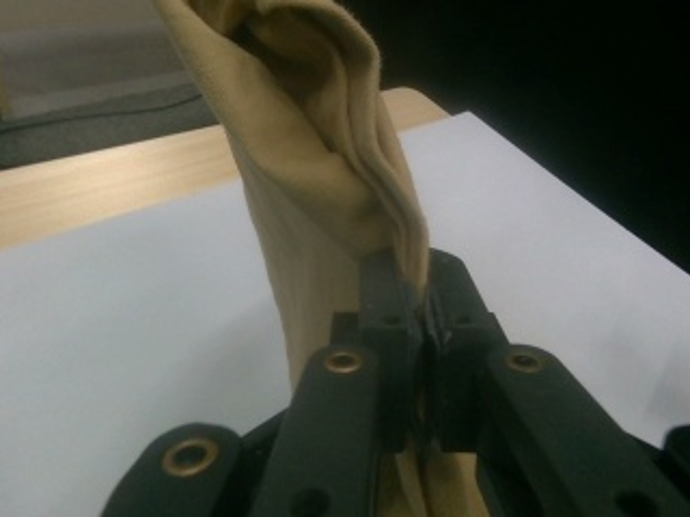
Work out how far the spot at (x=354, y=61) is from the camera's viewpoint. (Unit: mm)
91 mm.
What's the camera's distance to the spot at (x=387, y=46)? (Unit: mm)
1280 mm.
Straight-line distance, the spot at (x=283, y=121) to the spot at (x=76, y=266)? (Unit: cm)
27.7 cm.
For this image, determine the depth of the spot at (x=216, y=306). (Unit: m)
0.323 m.
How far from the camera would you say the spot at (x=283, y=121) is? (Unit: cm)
9.8 cm.
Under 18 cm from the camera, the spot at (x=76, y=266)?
No.
